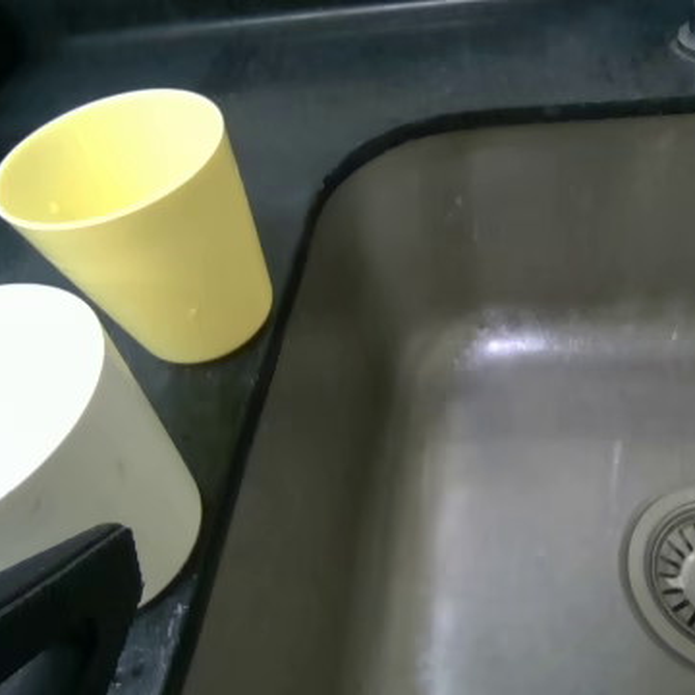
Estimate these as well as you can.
1. If an ultrasonic sensor beside the lens pinged both, which echo would return last: the yellow cup at pixel column 118, row 190 or the white cup at pixel column 2, row 446?
the yellow cup
2. Suppose a depth sensor read the yellow cup at pixel column 118, row 190 as exactly as far away as the white cup at pixel column 2, row 446, and the reading for the white cup at pixel column 2, row 446 was accurate. Was the reading for the yellow cup at pixel column 118, row 190 too high or too low?
too low
3. One statement says the yellow cup at pixel column 118, row 190 is right of the image centre; another says it is left. Which should be rejected, the first or the second?
the first
